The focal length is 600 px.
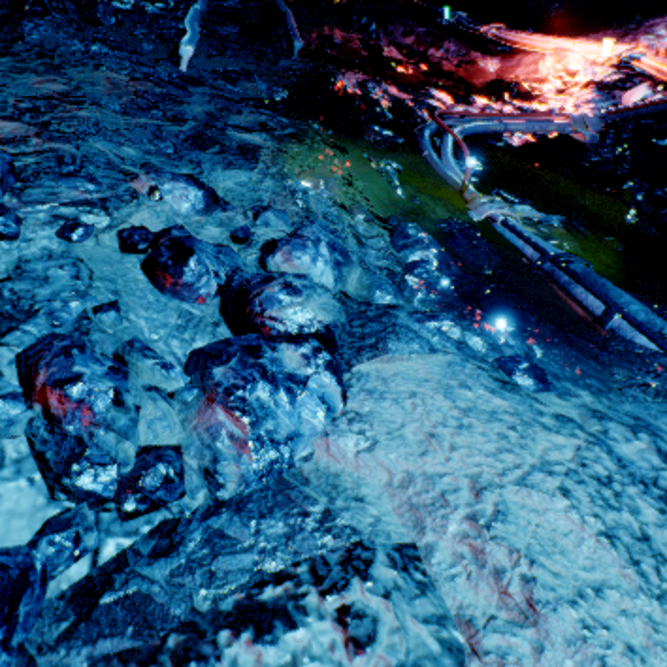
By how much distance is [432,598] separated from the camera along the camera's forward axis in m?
0.99

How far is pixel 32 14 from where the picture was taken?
10.2ft

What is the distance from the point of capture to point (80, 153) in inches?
71.6

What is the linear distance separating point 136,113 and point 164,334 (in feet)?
4.79

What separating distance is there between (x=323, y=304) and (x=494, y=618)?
0.75 m

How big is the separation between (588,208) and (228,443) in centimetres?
309

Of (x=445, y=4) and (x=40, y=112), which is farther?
(x=445, y=4)

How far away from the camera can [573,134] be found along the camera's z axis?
429 centimetres

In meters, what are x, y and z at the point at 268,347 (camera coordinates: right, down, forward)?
(-0.15, 0.02, 1.31)

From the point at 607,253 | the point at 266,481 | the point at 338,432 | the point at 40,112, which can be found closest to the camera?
the point at 266,481

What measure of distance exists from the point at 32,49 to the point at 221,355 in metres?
2.27

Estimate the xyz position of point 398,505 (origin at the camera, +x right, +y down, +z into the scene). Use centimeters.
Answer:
(10, 29, 113)

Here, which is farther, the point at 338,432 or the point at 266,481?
the point at 338,432

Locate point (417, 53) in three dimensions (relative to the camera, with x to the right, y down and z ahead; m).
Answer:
(0.91, -3.16, 6.66)

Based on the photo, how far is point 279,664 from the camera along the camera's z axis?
2.68 ft

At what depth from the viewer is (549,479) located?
1.26 m

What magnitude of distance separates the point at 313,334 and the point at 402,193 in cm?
161

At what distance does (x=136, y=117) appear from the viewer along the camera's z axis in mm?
2332

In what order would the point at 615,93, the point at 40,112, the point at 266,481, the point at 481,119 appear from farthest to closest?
the point at 615,93 > the point at 481,119 > the point at 40,112 > the point at 266,481

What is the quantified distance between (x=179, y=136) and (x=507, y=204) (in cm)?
172

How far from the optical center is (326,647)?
0.86 meters

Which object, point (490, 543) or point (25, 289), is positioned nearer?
point (490, 543)

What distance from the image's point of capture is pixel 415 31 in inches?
280
